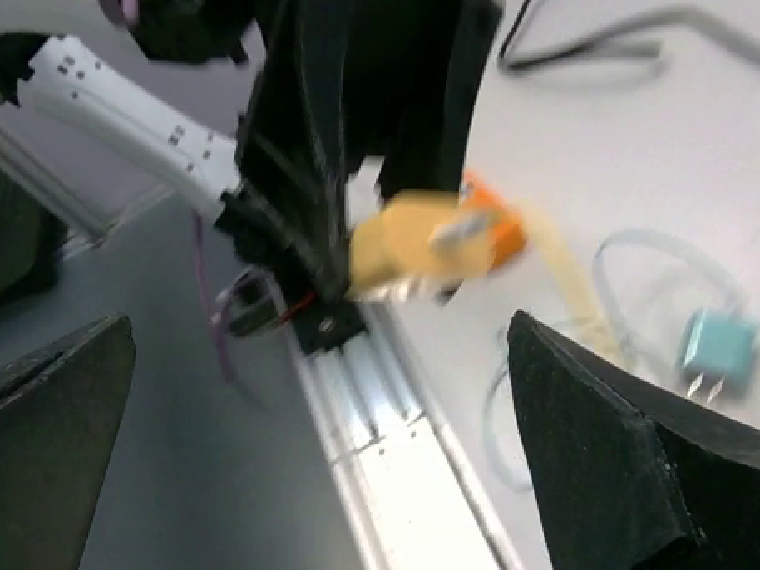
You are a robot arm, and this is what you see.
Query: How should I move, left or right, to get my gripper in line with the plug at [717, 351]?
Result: right
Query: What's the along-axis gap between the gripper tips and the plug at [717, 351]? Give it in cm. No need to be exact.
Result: 15
